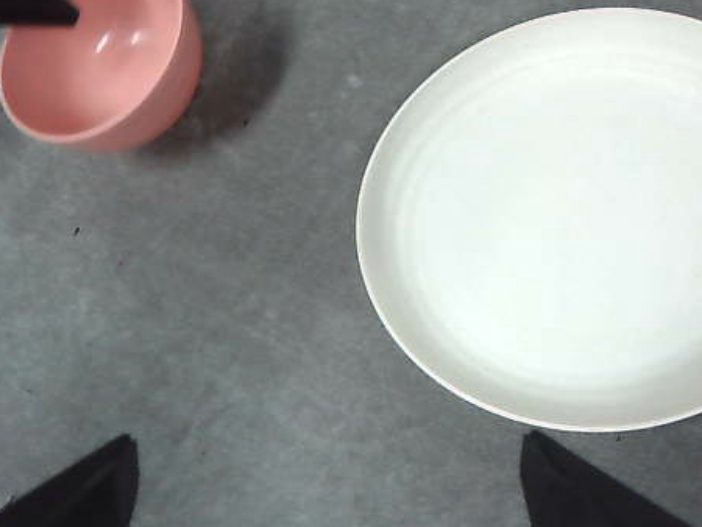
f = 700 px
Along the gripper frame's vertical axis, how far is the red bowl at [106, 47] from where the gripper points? up: 0.053 metres
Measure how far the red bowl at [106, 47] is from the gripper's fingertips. about 0.392 metres
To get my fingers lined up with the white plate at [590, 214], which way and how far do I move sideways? right: 0.120 metres
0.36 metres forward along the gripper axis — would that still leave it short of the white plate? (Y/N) N
